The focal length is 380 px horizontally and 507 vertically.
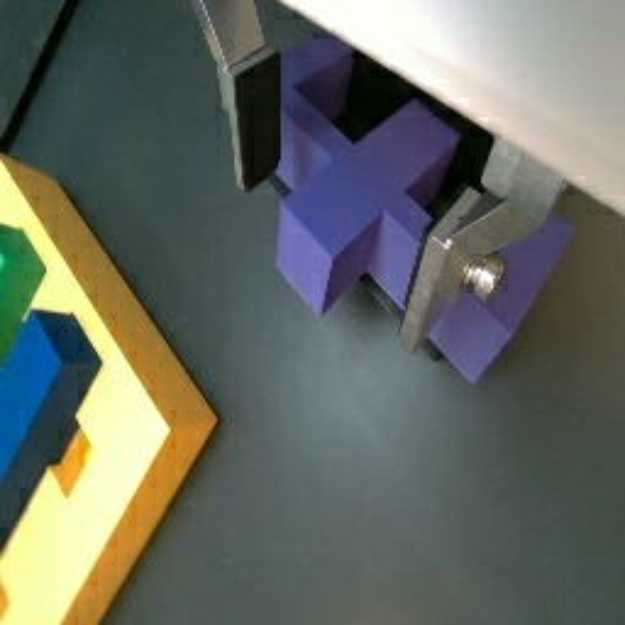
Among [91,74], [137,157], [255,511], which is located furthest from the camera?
[91,74]

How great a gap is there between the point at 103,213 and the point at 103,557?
20.1 cm

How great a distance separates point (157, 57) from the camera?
1.022 feet

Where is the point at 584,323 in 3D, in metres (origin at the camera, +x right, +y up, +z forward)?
(0.146, -0.003, 0.198)

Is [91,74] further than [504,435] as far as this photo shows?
Yes

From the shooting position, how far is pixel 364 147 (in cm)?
18.2

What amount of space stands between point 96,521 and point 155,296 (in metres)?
0.123

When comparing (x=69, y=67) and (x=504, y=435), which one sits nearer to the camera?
(x=504, y=435)

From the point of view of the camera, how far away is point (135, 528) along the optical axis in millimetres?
249

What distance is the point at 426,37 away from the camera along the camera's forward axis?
0.068 metres

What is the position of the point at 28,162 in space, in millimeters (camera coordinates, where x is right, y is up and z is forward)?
(-262, 108, 358)

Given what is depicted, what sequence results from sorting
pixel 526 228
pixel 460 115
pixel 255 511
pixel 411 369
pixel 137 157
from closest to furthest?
1. pixel 526 228
2. pixel 460 115
3. pixel 411 369
4. pixel 255 511
5. pixel 137 157

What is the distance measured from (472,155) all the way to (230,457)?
204mm

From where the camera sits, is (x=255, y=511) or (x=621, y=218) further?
(x=255, y=511)

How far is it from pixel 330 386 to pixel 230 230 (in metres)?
0.111

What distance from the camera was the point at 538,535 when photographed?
0.198 metres

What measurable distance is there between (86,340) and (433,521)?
22.6cm

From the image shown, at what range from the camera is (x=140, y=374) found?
0.760 ft

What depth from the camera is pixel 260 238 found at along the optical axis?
10.53 inches

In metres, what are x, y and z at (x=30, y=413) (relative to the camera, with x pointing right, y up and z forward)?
(-0.158, -0.043, 0.218)

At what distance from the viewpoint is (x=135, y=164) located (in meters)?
0.311

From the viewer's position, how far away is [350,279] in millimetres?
178

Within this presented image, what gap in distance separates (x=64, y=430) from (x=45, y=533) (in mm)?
52
